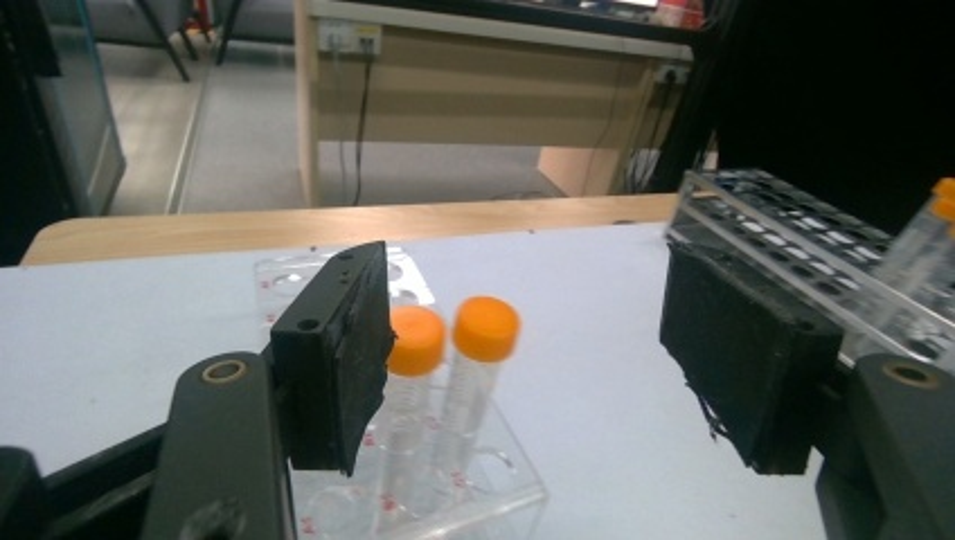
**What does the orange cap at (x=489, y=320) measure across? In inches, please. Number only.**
0.7

